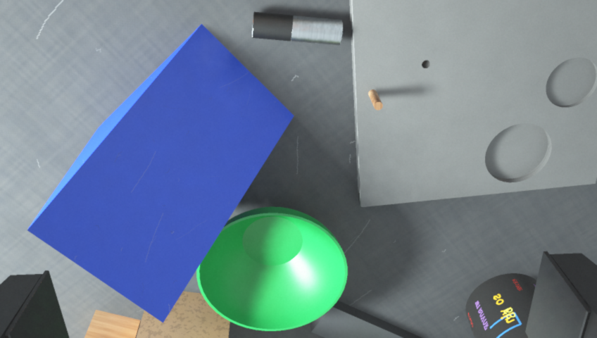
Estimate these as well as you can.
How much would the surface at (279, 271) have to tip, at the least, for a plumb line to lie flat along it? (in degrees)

49

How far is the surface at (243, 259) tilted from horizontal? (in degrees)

41

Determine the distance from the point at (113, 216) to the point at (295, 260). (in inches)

6.3

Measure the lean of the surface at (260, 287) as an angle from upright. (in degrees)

42

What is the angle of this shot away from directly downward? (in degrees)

29

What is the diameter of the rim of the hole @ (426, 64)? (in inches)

0.2

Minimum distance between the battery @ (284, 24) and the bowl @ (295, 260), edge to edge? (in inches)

4.0

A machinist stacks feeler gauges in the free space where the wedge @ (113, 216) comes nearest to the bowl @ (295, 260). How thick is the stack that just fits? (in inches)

0.4

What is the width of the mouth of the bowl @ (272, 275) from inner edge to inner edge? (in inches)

3.7

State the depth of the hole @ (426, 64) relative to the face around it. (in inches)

0.3

